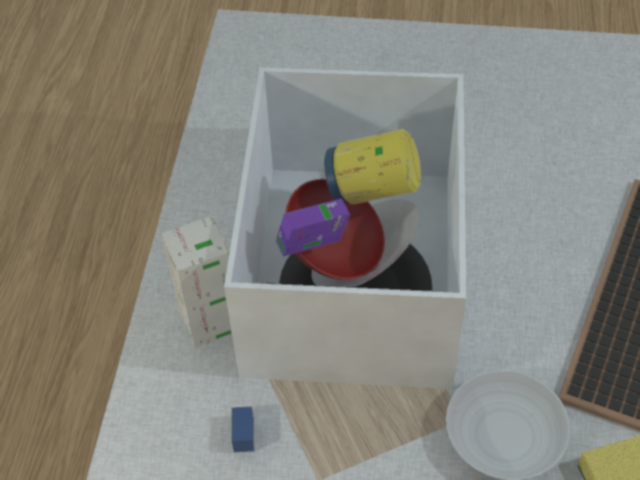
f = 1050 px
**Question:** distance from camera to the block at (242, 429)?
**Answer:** Around 1.39 metres.

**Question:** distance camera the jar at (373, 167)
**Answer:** Around 1.44 metres.

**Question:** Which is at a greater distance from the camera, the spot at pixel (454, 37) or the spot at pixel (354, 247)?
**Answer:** The spot at pixel (454, 37).

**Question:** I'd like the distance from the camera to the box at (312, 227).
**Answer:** Around 1.39 metres.

